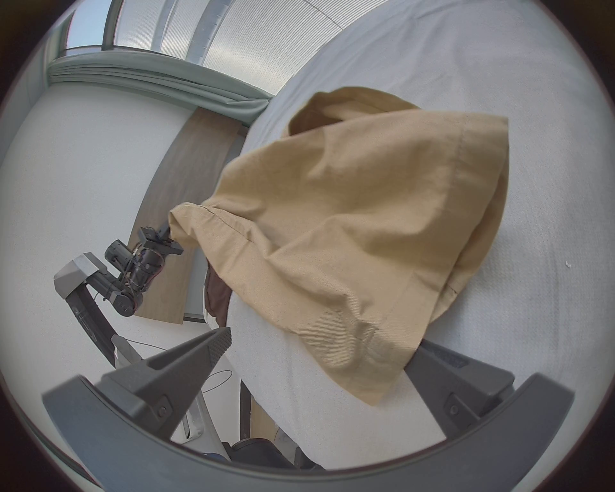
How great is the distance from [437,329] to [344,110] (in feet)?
0.551

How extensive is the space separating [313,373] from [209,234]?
0.735ft

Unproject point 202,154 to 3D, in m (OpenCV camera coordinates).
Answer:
(-0.708, -0.618, 0.924)

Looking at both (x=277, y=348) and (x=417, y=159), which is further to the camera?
(x=277, y=348)

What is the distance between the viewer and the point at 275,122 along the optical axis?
21.66 inches

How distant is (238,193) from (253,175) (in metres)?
0.056

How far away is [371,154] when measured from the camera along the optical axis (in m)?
0.086

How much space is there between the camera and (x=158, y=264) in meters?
0.273

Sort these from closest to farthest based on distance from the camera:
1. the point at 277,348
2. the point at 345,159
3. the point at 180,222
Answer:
the point at 345,159, the point at 277,348, the point at 180,222

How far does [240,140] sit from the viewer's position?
111.2cm

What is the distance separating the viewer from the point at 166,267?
0.730m

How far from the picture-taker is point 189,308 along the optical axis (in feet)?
2.584

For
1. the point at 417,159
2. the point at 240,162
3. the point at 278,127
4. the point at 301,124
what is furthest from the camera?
the point at 278,127

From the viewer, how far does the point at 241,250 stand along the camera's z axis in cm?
19.9

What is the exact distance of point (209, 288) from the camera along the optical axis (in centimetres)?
51.0

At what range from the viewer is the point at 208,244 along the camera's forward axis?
21.3cm

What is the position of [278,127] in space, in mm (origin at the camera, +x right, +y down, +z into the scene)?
(-100, -413, 496)

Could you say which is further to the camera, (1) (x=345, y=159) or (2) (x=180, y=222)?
(2) (x=180, y=222)

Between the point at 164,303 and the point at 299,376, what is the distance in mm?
927

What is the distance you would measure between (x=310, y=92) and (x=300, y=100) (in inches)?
2.20

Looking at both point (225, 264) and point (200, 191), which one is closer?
point (225, 264)

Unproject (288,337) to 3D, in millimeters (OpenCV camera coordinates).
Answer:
(-26, 122, 207)

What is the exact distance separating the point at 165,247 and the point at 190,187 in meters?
0.817
